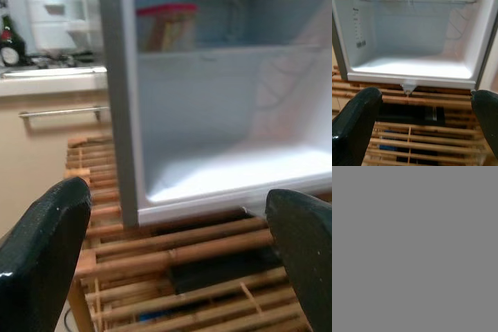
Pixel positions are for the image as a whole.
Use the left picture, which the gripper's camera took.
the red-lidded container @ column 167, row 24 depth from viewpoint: 41 centimeters.
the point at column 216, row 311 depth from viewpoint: 49 centimeters.
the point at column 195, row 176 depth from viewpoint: 47 centimeters.
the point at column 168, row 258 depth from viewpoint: 36 centimeters.
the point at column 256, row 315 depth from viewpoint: 49 centimeters.
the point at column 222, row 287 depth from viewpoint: 52 centimeters.
